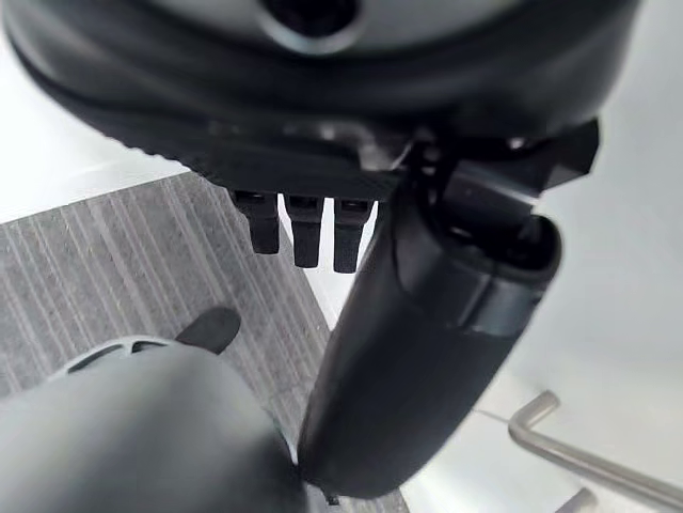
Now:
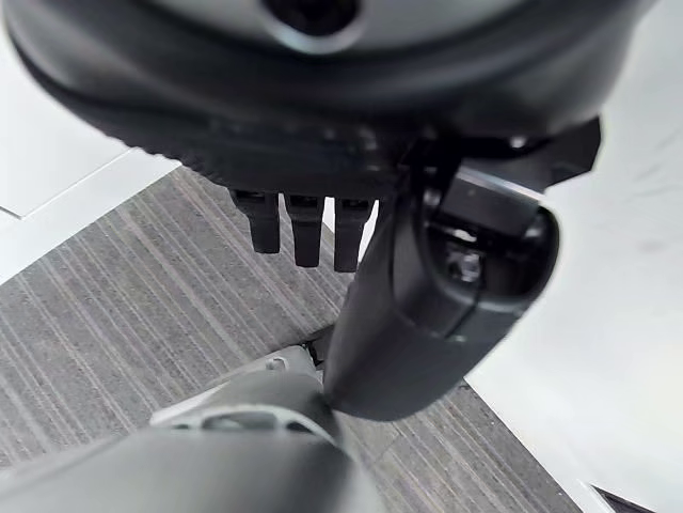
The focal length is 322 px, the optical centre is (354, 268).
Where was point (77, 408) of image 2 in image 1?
out of view
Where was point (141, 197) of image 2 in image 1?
[120, 196]
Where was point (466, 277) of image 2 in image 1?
moved
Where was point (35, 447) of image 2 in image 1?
out of view
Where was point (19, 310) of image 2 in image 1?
out of view
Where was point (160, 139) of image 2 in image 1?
on the gripper
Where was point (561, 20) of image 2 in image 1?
on the gripper
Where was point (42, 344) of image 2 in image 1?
out of view
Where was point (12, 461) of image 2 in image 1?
out of view
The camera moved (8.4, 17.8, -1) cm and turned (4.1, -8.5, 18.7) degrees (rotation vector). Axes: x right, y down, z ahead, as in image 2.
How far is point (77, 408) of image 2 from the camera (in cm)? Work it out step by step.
Match in image 1: out of view, so can't triangulate
Depth by eye ~ 55.0 cm
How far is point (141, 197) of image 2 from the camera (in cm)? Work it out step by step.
Match in image 1: (120, 196)
Lens distortion: small
Corrected for the turn = (120, 196) rotated by (-4.1, 8.5, -18.7) degrees = (181, 289)
Shift in y = 289 - 197 = 92 px
Pixels from centre = 289 - 268 = 21 px
Depth = (focal length * move down - pixels from centre * move ahead) / shift = (322 * 17.8 - 21 * (-1)) / 92 = (5731.6 - (-21)) / 92 = 5752.6 / 92 = 62.5 cm
